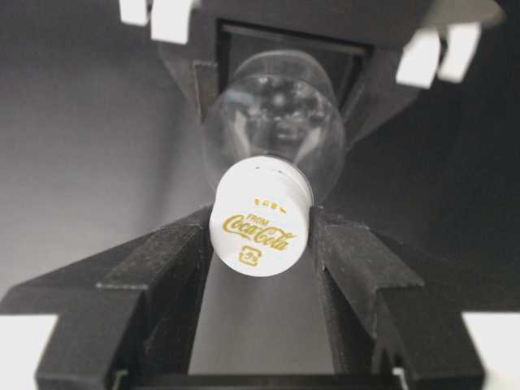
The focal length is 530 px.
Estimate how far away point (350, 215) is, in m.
0.379
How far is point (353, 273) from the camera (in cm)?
10.6
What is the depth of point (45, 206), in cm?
39.4
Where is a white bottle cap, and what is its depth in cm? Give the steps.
Location: (260, 223)
Edge pixels: (253, 276), (267, 156)
Size in the image = √((267 - 253)² + (276 - 156)²) = 121 px
Real size ≈ 3.9 cm
Distance = focal length · real size / size in the image = 530 · 3.9 / 121 = 17.1 cm
